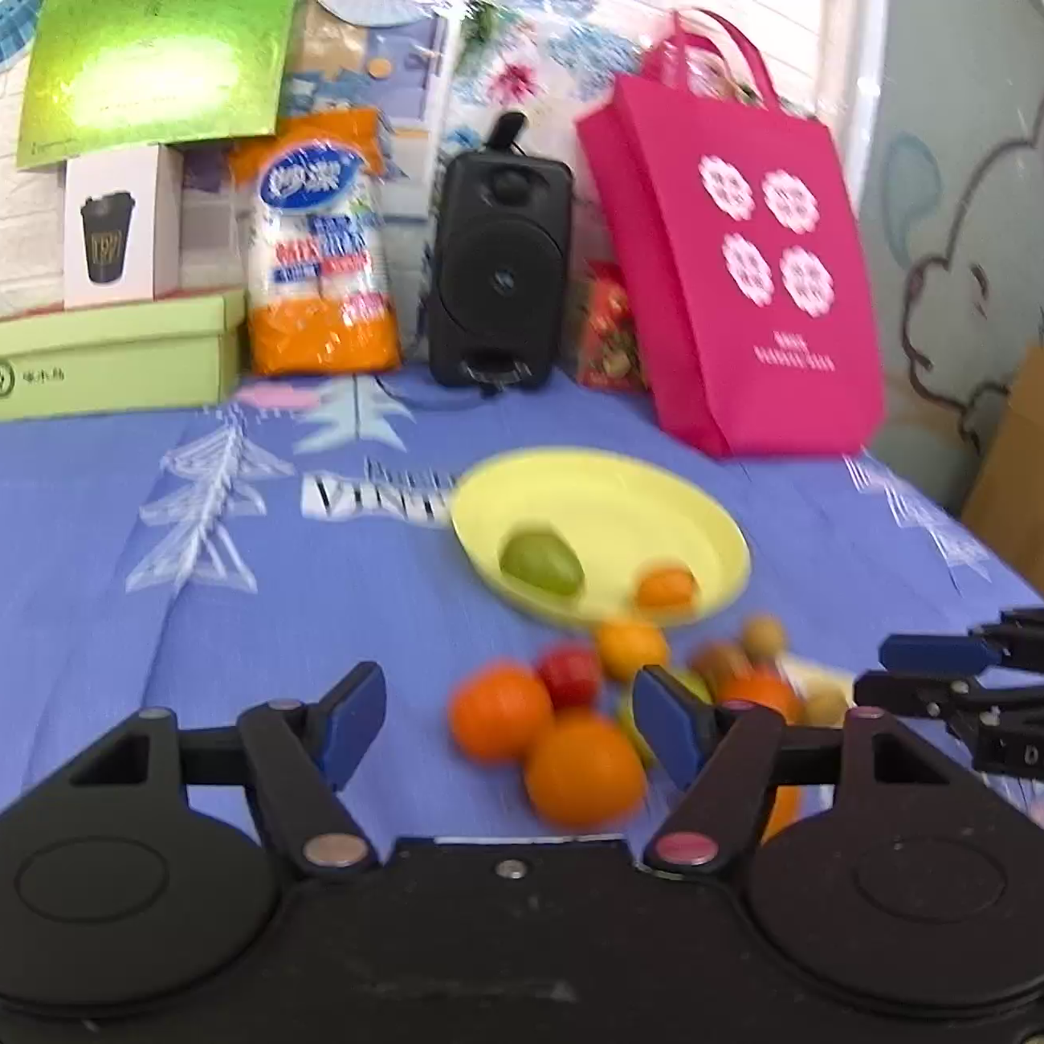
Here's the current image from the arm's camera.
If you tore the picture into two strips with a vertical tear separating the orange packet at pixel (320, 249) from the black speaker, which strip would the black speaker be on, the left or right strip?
Right.
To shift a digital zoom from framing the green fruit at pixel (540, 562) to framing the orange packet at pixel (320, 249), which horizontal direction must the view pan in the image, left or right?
Left.
